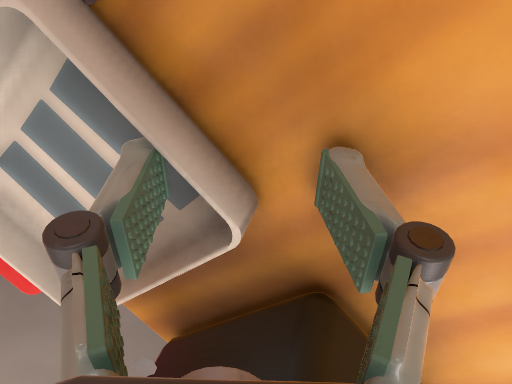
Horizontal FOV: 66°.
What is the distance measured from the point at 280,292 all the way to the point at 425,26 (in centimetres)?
13.3

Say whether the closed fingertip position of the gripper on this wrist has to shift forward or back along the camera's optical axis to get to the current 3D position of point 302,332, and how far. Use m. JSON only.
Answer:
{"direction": "forward", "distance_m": 0.023}

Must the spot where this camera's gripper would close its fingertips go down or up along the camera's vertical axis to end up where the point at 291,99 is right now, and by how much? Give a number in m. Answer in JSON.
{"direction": "up", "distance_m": 0.030}

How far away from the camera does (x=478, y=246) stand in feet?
0.472

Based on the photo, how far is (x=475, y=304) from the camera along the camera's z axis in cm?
16.0

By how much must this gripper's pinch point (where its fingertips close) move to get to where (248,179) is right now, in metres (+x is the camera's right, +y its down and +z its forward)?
(-0.001, -0.003, 0.023)

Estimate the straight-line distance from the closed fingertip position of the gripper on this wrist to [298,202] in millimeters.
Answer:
30

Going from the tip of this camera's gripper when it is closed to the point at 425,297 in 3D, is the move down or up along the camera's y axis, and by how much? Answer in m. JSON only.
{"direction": "down", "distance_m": 0.027}

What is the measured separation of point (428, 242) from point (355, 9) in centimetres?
6.8

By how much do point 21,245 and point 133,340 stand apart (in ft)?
4.330

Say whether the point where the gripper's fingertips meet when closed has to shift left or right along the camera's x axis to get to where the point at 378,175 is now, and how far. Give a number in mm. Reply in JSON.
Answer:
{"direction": "right", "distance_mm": 46}

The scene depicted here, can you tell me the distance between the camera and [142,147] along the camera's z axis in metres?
0.130

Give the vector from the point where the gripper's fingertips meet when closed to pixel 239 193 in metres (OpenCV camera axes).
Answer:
(-0.004, 0.002, 0.012)

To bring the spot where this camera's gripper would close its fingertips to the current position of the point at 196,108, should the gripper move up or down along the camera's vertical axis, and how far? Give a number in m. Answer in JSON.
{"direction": "up", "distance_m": 0.030}

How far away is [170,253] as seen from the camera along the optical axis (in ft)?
0.629

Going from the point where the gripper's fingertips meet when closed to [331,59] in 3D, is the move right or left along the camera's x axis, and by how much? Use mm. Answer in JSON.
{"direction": "right", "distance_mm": 26}

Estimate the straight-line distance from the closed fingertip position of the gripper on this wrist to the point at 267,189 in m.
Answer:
0.024

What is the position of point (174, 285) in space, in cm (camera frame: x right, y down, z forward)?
(-4.6, 5.2, 21.9)

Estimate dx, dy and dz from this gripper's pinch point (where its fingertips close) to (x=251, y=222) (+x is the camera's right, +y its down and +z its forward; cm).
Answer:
(0.0, 1.5, 3.6)

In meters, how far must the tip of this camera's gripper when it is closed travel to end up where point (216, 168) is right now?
0.016
